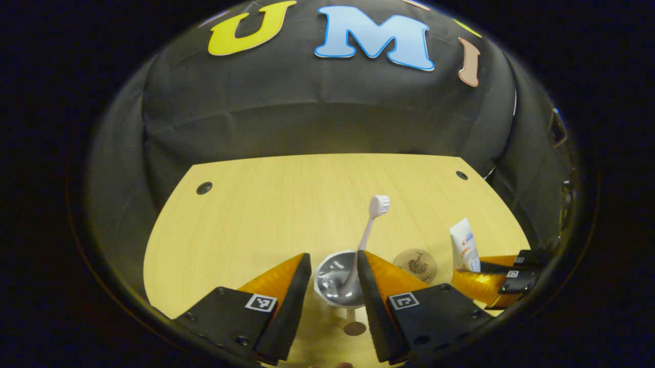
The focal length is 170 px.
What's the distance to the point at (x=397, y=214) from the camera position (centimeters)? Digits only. 35.6
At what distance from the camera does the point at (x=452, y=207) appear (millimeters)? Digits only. 372
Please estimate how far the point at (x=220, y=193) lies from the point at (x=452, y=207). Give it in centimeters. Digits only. 65.4
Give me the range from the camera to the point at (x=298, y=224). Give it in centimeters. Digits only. 32.3
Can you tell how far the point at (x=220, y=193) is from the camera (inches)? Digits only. 14.8
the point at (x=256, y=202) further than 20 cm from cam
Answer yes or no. Yes
